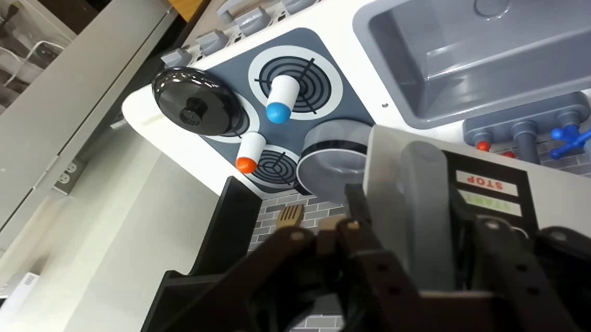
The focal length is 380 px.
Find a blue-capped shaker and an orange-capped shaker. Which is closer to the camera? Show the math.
Blue-capped shaker: pixel (283, 95), depth ≈ 45.0 cm
Orange-capped shaker: pixel (251, 150), depth ≈ 54.4 cm
Comparison: 45.0 < 54.4
Answer: blue-capped shaker
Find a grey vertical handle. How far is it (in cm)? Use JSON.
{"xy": [426, 208], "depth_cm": 15.3}
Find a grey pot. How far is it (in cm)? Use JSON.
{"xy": [333, 166], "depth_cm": 58.6}
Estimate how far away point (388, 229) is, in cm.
16.1
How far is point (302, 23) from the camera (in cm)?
41.2
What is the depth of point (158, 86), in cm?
50.0
